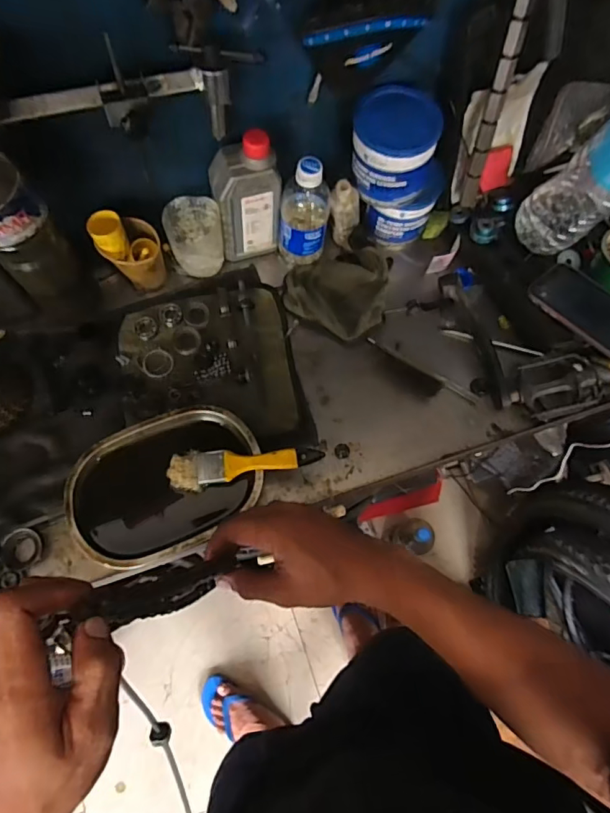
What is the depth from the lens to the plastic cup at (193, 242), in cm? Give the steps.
Edge pixels: (194, 196), (194, 278)
Real size parallel to the image plane ≈ 10.9 cm
Size in pixels = 278 − 196 = 82 px
Focal length ≈ 500 px
Depth = focal length × real size / size in pixels = 500 × 10.9 / 82 = 66.5 cm
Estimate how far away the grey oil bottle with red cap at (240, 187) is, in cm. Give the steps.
Edge pixels: (247, 130), (274, 252)
Real size parallel to the image plane ≈ 15.9 cm
Size in pixels = √((274 − 247)² + (252 − 130)²) = 125 px
Depth = focal length × real size / size in pixels = 500 × 15.9 / 125 = 63.6 cm
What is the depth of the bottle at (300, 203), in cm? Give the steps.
Edge pixels: (307, 155), (302, 264)
Real size parallel to the image plane ≈ 14.3 cm
Size in pixels = √((307 − 302)² + (264 − 155)²) = 109 px
Depth = focal length × real size / size in pixels = 500 × 14.3 / 109 = 65.6 cm
